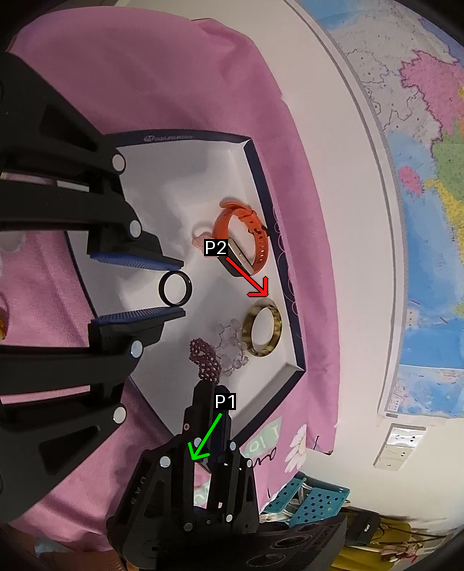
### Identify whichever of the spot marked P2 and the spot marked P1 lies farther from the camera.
the spot marked P2

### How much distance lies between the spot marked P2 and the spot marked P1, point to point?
~187 millimeters

